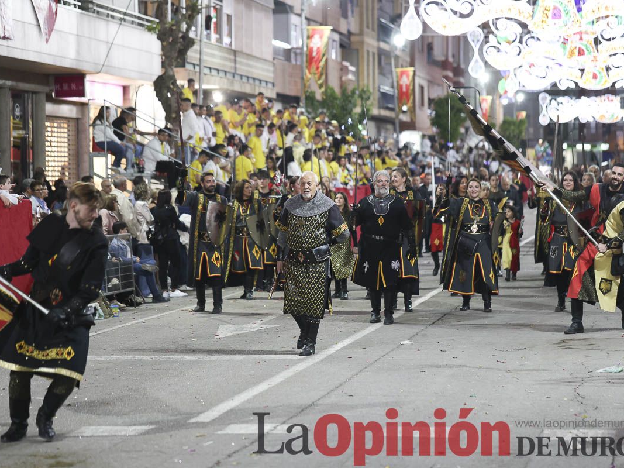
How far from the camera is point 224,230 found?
1514cm

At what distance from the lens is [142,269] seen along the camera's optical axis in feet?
52.4

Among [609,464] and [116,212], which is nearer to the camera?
[609,464]

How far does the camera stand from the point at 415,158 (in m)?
39.8

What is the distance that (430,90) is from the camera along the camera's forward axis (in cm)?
7417

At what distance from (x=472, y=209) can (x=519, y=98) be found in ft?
123

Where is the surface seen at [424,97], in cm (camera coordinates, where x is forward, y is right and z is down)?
(7142, 695, -845)

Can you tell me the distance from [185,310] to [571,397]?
24.3 feet

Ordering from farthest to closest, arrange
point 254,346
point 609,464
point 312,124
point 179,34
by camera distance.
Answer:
point 312,124
point 179,34
point 254,346
point 609,464

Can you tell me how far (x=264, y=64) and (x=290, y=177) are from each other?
57.8ft

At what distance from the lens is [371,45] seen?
2227 inches

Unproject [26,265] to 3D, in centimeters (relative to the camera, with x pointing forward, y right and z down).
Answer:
(752, -186, 20)

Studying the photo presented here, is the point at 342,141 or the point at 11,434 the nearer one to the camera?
the point at 11,434

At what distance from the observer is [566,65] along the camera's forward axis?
25409 millimetres

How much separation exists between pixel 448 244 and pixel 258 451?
854 centimetres

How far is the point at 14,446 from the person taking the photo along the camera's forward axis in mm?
7196

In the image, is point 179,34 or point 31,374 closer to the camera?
point 31,374

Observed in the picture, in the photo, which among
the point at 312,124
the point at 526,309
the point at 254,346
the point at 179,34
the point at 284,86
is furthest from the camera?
the point at 284,86

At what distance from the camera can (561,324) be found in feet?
42.8

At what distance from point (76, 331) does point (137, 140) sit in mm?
16188

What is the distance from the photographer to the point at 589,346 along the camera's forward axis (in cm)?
1120

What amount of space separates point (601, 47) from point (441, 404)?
1821 centimetres

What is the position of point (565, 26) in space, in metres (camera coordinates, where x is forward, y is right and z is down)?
(22.75, 4.99, -4.10)
